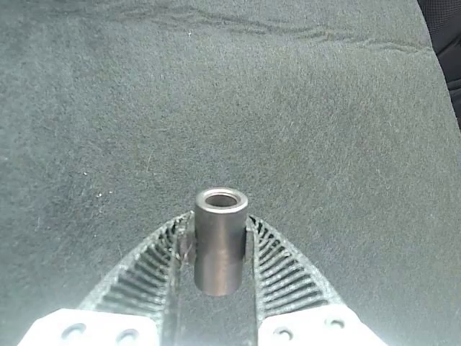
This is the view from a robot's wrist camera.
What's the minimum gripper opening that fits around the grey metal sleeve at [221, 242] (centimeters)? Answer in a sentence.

It's about 1.9 centimeters across.

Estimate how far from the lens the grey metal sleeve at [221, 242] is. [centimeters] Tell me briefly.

11.7 centimeters.

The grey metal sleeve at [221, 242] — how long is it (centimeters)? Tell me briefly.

About 4.2 centimeters, I think.

